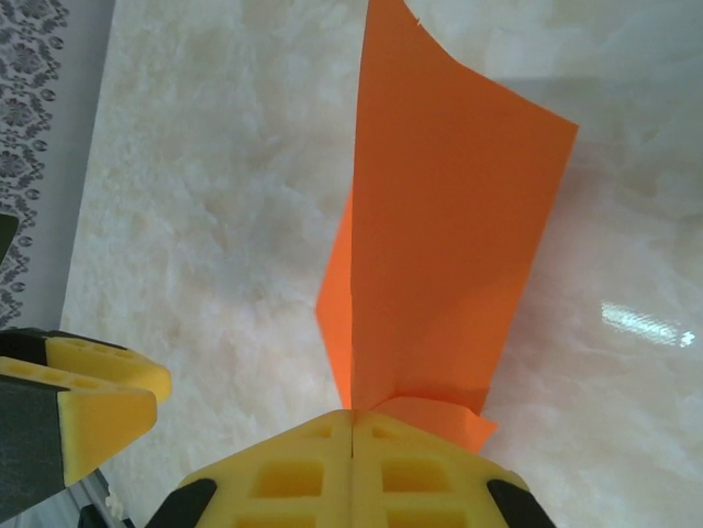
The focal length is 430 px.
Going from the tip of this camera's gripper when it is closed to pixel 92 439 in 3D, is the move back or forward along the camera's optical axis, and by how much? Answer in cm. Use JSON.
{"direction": "forward", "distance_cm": 5.5}

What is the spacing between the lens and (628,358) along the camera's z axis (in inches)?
6.36

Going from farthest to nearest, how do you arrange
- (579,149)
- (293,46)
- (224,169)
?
(224,169) > (293,46) > (579,149)

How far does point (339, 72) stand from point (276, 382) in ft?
0.654

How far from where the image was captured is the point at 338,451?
0.236 ft

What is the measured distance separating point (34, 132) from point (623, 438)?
620mm

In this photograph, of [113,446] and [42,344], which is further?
[42,344]

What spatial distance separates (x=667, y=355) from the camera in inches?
6.07

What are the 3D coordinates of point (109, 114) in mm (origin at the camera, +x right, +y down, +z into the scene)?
(-273, -173, 481)

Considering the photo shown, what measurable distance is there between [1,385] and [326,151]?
194mm

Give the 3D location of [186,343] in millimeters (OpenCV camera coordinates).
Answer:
(-136, 62, 355)

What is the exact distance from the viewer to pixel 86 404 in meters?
0.147

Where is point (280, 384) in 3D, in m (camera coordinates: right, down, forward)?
(-0.046, 0.075, 0.280)

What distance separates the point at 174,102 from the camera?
1.276ft

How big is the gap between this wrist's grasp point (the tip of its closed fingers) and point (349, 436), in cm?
1.7

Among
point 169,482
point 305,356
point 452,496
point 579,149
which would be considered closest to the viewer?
point 452,496

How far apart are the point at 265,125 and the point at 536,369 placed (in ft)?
0.768

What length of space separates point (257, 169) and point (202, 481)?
267 millimetres

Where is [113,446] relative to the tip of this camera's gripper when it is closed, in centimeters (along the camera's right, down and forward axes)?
(-8.7, 2.9, 6.1)

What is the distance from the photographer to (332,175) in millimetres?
261

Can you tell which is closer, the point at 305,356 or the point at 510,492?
the point at 510,492

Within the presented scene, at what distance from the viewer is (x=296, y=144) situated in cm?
28.3

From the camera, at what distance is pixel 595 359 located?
0.168 m

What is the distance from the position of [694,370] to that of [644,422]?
0.026 m

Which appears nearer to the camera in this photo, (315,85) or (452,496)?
(452,496)

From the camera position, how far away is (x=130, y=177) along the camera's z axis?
0.438 m

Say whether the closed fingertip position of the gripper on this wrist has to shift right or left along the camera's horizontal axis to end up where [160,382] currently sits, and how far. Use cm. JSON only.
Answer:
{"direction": "left", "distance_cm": 9.4}
